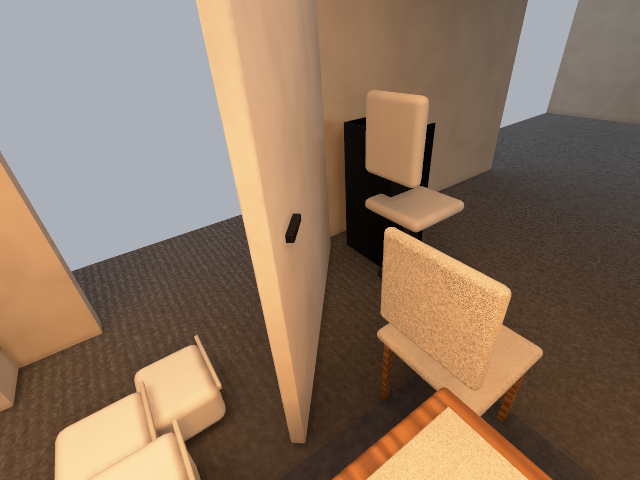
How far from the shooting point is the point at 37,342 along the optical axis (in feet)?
6.497

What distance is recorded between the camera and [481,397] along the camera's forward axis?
1.125m

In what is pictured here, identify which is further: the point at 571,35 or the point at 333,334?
the point at 571,35

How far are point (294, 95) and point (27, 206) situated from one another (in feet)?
5.026

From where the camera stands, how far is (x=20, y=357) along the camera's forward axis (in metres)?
1.961

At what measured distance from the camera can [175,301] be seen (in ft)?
7.894

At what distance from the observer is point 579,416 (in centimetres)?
153.3

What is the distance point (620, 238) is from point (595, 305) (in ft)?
3.388

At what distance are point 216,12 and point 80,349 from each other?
2.257 m

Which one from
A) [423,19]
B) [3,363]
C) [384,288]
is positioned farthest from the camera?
[423,19]

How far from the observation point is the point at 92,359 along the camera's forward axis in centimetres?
200.2

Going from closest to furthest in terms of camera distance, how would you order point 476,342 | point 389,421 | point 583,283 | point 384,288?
point 476,342
point 384,288
point 389,421
point 583,283

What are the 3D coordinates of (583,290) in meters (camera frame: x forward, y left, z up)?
(2.230, -1.795, -0.344)

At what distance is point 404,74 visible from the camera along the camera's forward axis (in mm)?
2739

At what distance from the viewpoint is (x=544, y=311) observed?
2.094 metres

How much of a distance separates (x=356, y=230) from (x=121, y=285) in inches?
76.23

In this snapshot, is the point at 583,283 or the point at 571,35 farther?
the point at 571,35

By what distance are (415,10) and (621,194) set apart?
2821 millimetres

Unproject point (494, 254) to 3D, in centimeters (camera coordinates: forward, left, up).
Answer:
(263.9, -140.7, -11.7)

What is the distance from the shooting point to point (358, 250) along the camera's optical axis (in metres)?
2.772

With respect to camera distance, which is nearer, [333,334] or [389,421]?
[389,421]

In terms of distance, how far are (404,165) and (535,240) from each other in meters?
1.736

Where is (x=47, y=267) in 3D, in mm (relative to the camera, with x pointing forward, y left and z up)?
(1849, 1540, -155)
